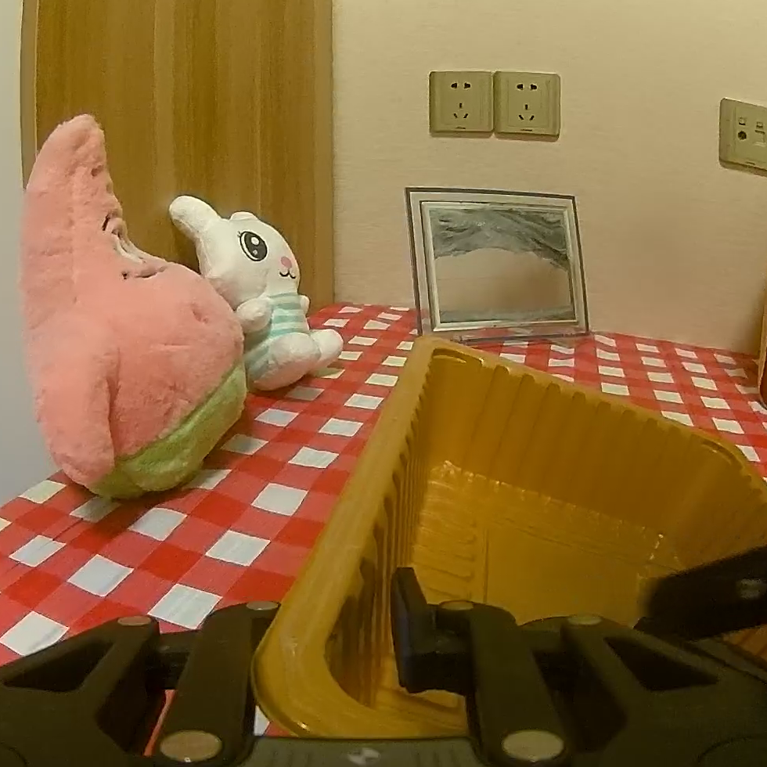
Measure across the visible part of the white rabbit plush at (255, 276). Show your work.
Actual size ≈ 15.6 cm
Edges: (228, 217), (302, 376)
Apparent size = √((302 - 228)² + (376 - 217)²) = 175 px
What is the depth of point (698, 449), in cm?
29.1
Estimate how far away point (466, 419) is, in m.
0.327
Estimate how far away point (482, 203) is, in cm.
61.9
